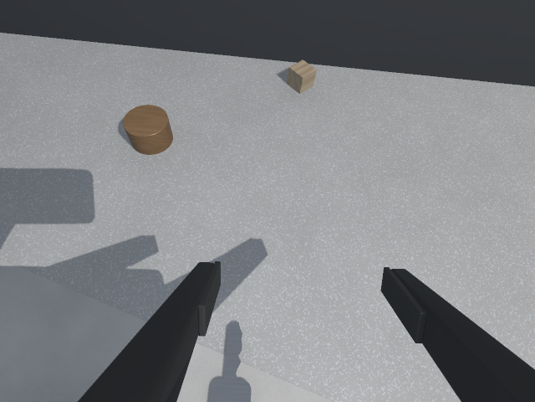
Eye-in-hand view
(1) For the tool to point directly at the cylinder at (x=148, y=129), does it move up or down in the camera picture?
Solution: up
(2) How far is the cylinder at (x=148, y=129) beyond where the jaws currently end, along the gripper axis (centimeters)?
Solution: approximately 12.9 cm
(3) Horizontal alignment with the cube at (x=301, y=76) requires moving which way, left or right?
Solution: right
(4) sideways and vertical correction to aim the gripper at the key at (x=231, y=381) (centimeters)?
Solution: 3.2 cm to the left, then 7.8 cm down
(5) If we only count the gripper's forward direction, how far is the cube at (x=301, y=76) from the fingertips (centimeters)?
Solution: approximately 19.0 cm
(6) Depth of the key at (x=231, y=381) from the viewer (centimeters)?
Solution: approximately 17.1 cm
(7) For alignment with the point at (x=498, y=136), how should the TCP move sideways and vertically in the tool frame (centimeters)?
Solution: 19.4 cm to the right, then 4.5 cm up
